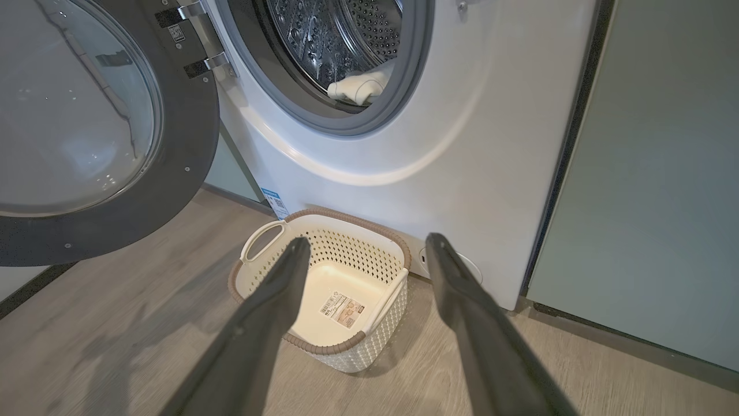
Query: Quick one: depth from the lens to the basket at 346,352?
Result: About 345 mm
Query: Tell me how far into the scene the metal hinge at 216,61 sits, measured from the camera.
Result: About 425 mm
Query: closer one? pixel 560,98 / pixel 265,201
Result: Pixel 560,98
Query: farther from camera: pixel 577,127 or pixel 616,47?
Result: Pixel 577,127
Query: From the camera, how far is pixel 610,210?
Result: About 252 mm
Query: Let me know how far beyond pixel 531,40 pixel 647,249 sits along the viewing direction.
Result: About 52 mm
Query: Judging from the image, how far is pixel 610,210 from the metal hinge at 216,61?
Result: About 539 mm
